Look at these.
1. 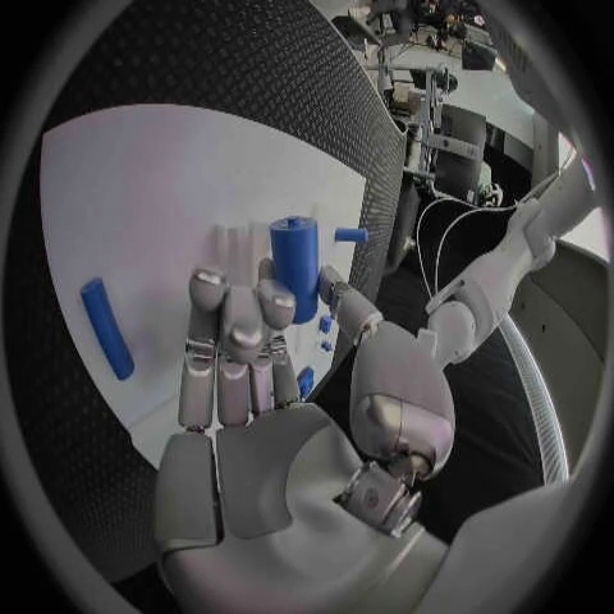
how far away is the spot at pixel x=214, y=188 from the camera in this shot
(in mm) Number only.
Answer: 97
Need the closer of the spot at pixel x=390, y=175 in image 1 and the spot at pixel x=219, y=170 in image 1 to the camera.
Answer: spot at pixel x=219, y=170 in image 1
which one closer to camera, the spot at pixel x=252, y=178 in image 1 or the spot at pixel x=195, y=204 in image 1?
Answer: spot at pixel x=195, y=204 in image 1
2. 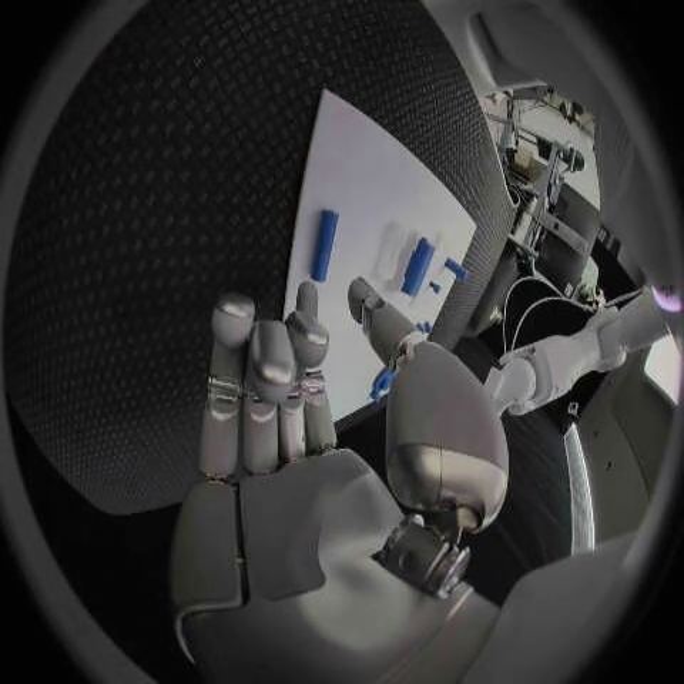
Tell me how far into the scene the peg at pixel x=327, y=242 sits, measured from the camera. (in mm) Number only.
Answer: 156
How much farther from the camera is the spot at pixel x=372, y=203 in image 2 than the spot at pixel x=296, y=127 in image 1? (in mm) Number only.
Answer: 45
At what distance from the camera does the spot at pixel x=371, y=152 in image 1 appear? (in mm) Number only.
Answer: 262
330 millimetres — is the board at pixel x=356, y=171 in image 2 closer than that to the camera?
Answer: Yes
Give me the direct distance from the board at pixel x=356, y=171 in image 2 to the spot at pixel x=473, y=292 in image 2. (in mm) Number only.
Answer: 611
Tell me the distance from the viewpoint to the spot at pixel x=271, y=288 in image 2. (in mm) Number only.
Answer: 166
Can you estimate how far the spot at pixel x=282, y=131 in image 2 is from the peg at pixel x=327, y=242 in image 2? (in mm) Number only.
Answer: 81
